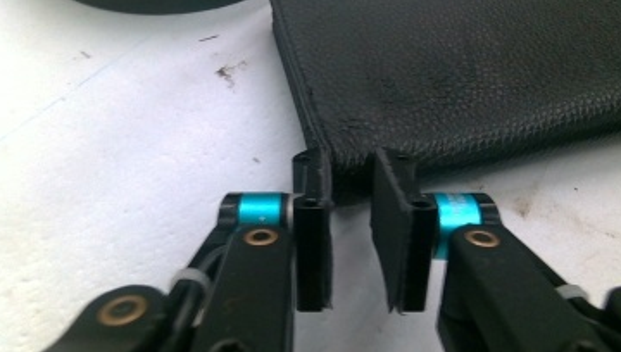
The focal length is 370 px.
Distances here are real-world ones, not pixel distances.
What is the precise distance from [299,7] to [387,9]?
1.27 inches

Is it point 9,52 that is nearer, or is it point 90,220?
point 90,220

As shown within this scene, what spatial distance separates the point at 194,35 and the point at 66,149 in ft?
0.223

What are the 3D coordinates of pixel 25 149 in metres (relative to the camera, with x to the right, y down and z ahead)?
(-0.098, -0.009, 0.129)

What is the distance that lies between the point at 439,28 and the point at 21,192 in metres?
0.149

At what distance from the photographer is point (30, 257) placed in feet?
0.361

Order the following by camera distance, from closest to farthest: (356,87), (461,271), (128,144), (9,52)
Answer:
(461,271) < (356,87) < (128,144) < (9,52)

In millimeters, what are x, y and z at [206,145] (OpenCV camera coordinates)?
(-36, -10, 131)

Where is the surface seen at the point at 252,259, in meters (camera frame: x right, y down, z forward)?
(-0.010, 0.014, 0.063)

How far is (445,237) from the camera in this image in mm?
76

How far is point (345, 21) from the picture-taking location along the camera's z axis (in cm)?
13.0

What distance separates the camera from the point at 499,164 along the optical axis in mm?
129

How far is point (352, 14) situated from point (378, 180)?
7.2 centimetres

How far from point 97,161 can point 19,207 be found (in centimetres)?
2.6

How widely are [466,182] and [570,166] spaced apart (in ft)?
0.143

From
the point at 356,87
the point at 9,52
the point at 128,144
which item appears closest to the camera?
the point at 356,87

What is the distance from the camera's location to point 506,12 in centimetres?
14.1

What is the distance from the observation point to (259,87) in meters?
0.145

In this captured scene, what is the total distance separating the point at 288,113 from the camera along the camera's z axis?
13.9 centimetres

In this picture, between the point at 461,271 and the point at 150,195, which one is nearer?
the point at 461,271

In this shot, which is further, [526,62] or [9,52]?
[9,52]

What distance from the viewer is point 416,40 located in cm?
12.3

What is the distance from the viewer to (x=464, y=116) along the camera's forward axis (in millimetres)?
105
